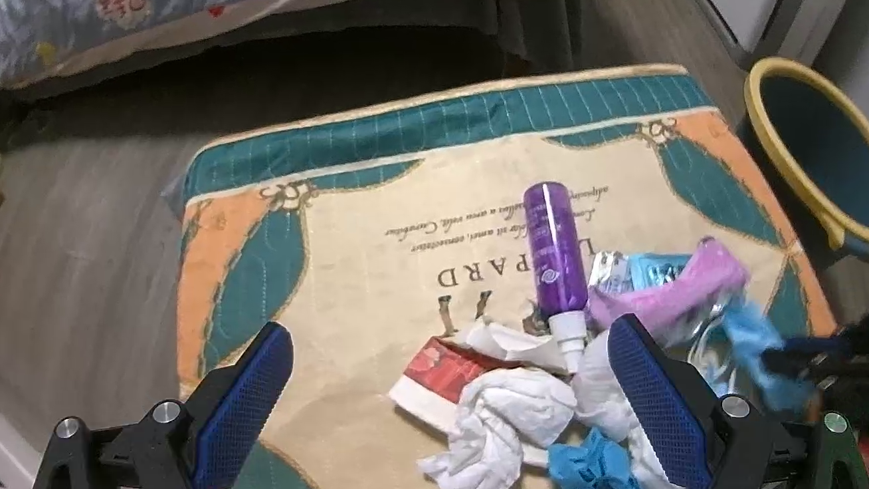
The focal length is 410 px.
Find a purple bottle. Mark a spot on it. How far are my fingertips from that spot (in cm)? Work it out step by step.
Where the fingertips would meet: at (451, 318), depth ≈ 13.1 cm
Purple bottle: at (549, 205), depth ≈ 26.9 cm
Ahead = object depth - fingertip depth = 26.9 - 13.1 = 13.8 cm
Right of the fingertips ≈ 6.5 cm
Down from the fingertips ≈ -3.8 cm
Distance = sqrt(ahead^2 + right^2 + down^2) = sqrt(13.8^2 + 6.5^2 + (-3.8)^2) = 15.7 cm
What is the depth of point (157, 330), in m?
0.475
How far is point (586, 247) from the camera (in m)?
0.282
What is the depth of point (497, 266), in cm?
27.8
